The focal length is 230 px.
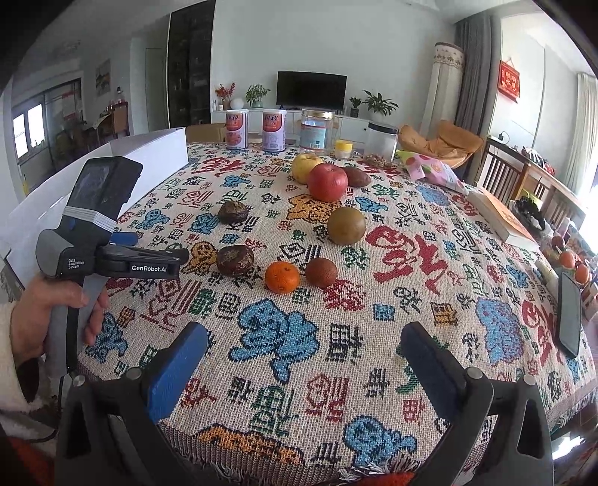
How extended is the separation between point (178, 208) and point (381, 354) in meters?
0.357

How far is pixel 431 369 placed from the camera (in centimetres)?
7.6

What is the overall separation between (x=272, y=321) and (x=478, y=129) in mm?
2742

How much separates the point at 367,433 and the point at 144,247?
0.328 metres

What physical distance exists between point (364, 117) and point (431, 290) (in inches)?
113.13

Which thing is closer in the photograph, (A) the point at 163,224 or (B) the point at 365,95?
(A) the point at 163,224

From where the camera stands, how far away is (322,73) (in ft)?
7.016

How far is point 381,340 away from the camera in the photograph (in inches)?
7.43

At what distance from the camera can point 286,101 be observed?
2447 mm

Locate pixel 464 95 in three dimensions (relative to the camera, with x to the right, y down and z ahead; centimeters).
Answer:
(182.1, -181.7, 161.1)

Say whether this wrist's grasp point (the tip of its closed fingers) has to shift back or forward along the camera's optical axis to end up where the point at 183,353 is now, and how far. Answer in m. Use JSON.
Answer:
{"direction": "back", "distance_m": 0.047}

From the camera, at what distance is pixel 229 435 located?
120mm

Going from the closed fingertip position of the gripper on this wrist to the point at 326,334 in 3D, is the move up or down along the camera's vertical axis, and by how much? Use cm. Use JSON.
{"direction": "down", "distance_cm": 3.1}

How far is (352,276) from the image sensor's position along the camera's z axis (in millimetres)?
250

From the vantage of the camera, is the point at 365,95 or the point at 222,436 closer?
the point at 222,436

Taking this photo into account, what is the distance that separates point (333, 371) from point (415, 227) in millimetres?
266

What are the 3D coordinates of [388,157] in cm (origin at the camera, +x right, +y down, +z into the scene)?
(22.8, -26.4, 54.0)

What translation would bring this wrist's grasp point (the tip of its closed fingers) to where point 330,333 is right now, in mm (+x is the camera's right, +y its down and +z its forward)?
(24, 31, 65)

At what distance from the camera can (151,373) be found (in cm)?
6.3

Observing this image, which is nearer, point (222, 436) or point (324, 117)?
point (222, 436)

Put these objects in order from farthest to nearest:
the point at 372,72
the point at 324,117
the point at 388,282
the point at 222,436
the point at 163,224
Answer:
the point at 372,72 > the point at 324,117 > the point at 163,224 > the point at 388,282 > the point at 222,436

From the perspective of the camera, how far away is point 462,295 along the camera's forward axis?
0.765ft

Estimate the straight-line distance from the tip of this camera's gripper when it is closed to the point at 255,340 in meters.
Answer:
0.076

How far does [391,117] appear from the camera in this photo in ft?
7.698

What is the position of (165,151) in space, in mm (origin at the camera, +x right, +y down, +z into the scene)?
(-302, -233, 401)

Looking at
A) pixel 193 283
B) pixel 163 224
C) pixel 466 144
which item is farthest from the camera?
pixel 466 144

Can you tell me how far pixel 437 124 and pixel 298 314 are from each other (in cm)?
286.2
